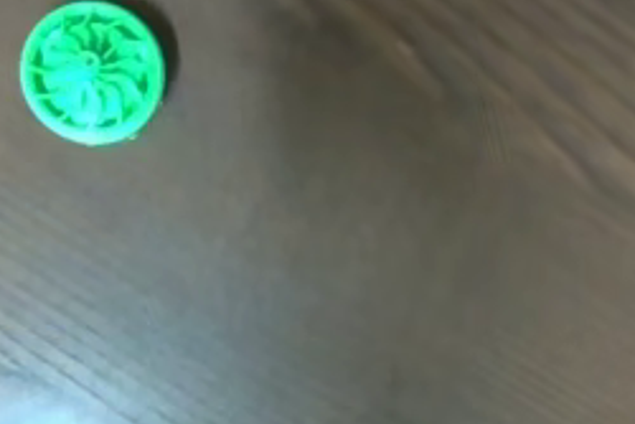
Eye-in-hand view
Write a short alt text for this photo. A bright green round object with a swirling spoke pattern sits on a dark wood-grain surface.
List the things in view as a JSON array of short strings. ["green round object with curved spokes", "dark wood-grain surface"]
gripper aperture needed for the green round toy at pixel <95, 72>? 5.3 cm.
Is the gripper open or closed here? Can't tell; no gripper is visible.
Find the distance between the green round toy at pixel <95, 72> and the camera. 30.2 cm.
